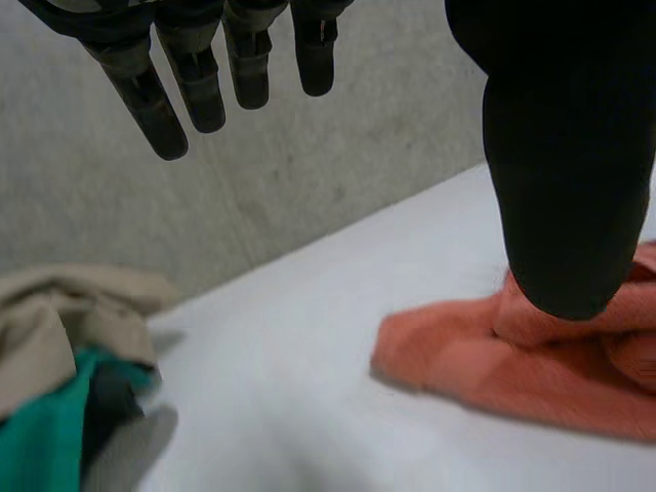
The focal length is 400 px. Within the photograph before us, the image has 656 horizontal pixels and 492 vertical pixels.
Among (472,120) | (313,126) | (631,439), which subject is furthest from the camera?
(472,120)

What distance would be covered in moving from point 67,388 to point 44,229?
0.415m

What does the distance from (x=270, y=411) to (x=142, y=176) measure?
0.475m

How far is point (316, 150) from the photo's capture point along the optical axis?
78.1 centimetres

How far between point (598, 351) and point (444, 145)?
0.744m

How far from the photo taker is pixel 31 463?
0.784 ft

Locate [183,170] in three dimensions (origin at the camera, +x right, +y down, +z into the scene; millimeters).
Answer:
(-244, -133, 675)

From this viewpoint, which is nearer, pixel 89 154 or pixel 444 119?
pixel 89 154

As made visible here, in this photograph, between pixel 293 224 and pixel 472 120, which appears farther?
pixel 472 120

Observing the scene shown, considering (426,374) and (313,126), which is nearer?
(426,374)

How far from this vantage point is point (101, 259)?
63.6 centimetres

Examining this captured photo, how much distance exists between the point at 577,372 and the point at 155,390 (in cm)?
39.2

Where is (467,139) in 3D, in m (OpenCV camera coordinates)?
(0.332, -0.262, 0.958)

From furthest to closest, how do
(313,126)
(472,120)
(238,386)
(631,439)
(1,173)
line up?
1. (472,120)
2. (313,126)
3. (1,173)
4. (238,386)
5. (631,439)

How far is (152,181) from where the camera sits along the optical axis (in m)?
0.655

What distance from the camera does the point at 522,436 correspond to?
0.237m

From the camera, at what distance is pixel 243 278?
0.727 meters

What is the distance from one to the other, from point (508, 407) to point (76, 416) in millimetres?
280

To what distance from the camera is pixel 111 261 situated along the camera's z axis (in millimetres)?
643

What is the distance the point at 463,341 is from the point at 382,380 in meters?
0.073

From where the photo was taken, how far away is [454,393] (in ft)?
0.916

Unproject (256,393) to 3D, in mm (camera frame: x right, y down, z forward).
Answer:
(-66, 131, 365)

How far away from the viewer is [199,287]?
712 mm
